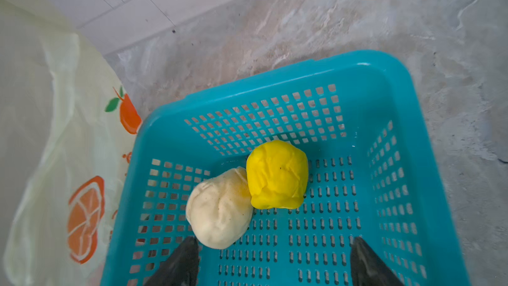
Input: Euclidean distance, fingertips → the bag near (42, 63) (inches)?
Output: About 6.9 in.
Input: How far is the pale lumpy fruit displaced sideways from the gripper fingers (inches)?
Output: Left 2.2 in.
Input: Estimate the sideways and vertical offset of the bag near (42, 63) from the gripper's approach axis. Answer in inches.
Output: Left 5.8 in, up 2.4 in.
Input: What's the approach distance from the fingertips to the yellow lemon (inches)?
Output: About 4.0 in.
